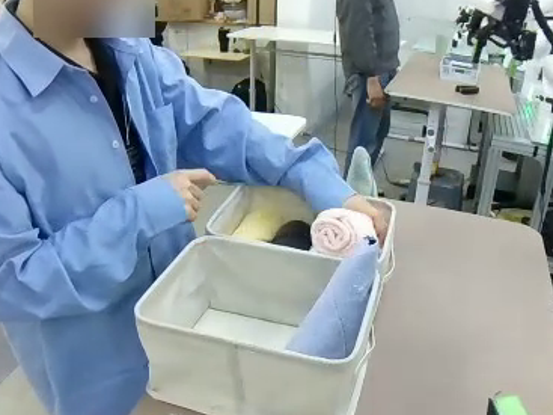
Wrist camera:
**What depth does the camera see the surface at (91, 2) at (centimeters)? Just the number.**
59.7

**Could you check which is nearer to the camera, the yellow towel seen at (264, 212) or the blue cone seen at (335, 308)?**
blue cone

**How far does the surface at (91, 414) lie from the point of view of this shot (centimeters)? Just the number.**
83.4

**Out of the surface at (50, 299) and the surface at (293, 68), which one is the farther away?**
surface at (293, 68)

